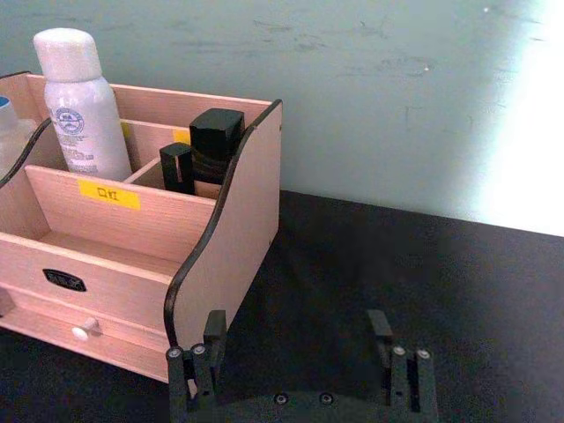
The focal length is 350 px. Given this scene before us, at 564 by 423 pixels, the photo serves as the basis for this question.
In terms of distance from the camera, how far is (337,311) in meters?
0.281

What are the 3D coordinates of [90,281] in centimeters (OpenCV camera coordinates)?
(-11.2, 4.1, 20.4)

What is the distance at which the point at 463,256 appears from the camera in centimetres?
34.0

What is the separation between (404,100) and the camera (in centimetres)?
35.5

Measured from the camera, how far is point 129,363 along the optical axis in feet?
0.762

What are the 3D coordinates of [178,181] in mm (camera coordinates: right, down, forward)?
(-72, -22, 247)

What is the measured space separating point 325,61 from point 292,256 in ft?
0.661

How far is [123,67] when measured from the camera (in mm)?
420

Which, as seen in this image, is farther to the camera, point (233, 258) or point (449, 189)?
point (449, 189)

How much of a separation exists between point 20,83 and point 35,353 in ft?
0.881

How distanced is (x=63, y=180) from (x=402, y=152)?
326 mm

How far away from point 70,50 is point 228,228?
150mm

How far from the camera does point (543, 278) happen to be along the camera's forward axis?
320 mm

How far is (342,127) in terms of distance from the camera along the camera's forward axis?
0.389 meters

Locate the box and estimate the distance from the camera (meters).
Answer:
[237, 229], 0.244 meters

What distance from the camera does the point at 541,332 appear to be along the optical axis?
0.270 m

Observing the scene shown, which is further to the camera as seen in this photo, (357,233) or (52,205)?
(357,233)

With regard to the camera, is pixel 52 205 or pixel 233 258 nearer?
pixel 233 258
